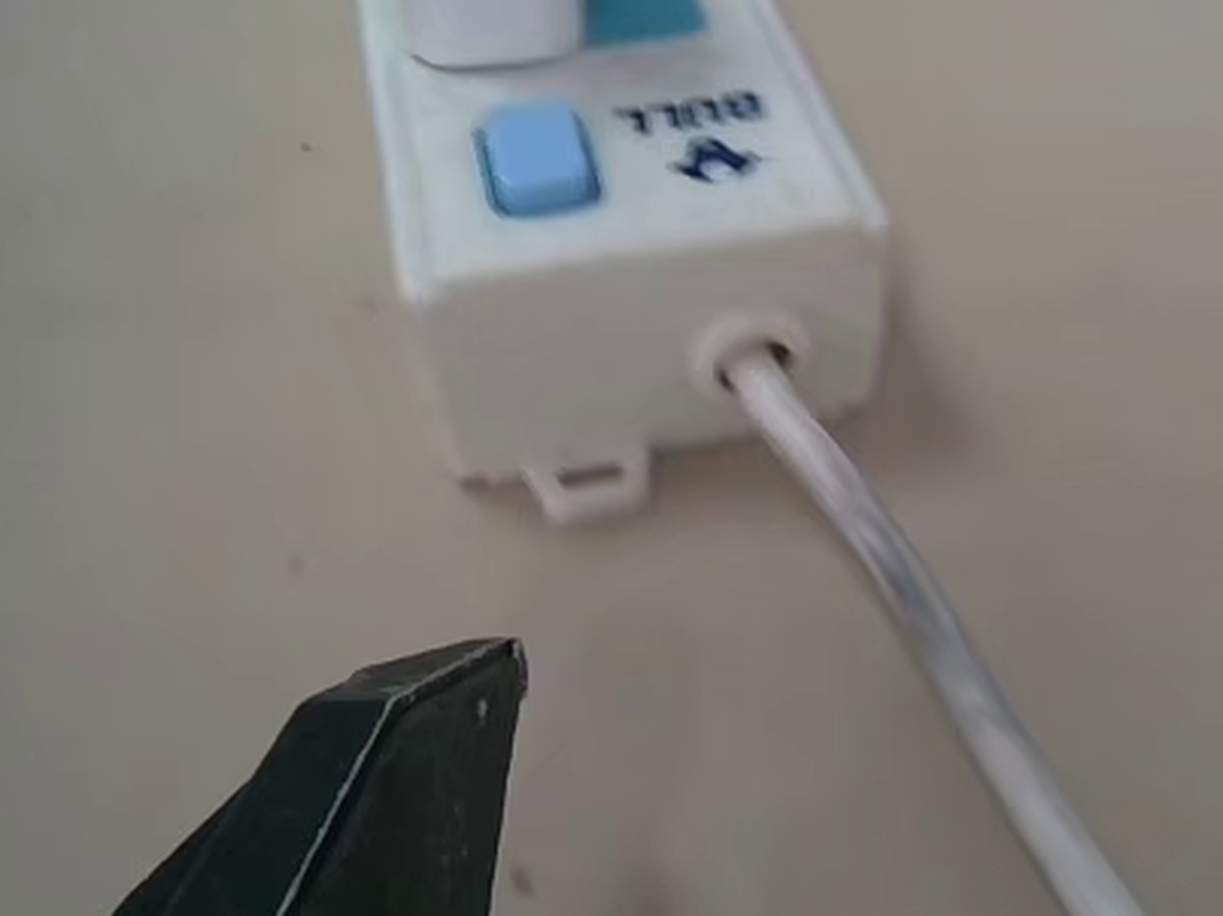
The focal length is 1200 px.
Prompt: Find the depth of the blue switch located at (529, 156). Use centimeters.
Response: 14

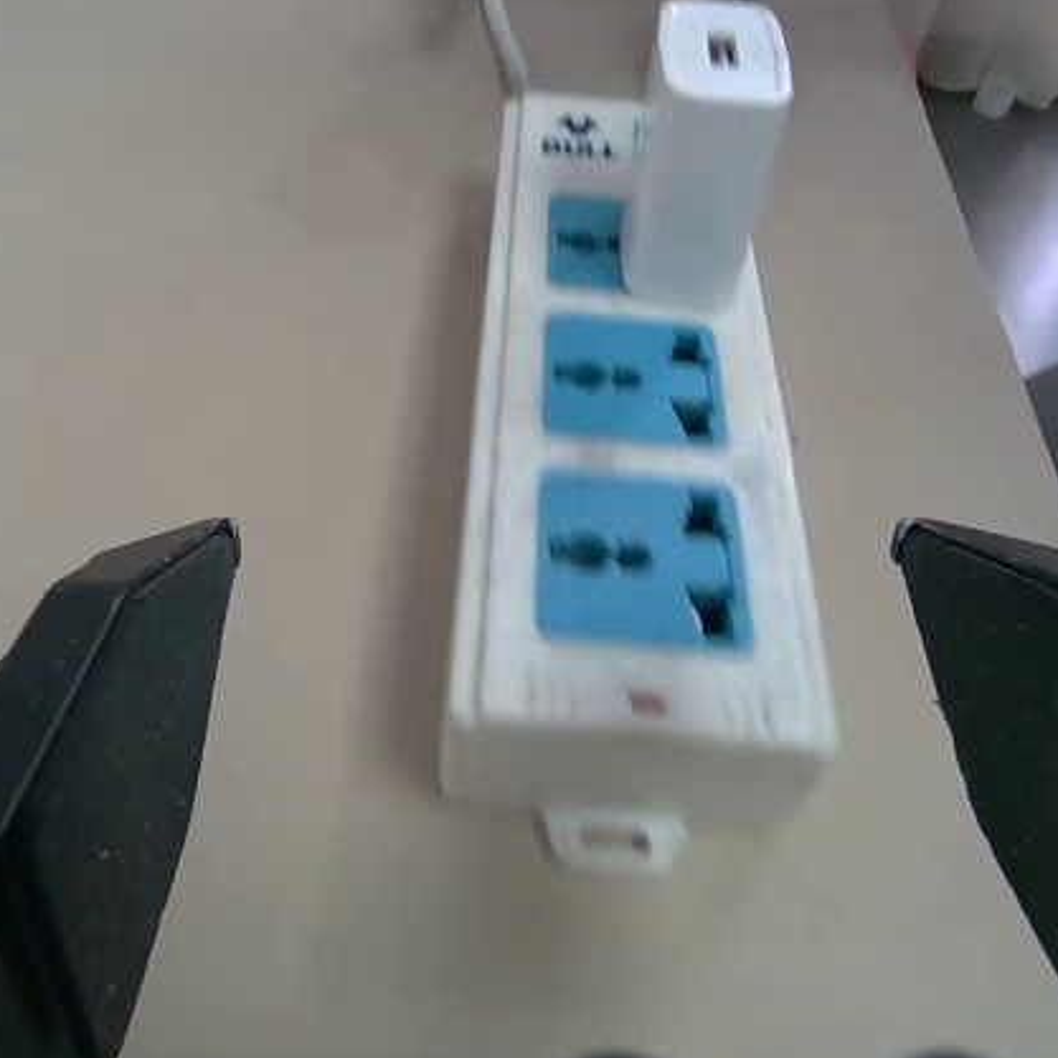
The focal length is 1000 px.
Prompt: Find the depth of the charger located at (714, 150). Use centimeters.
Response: 17

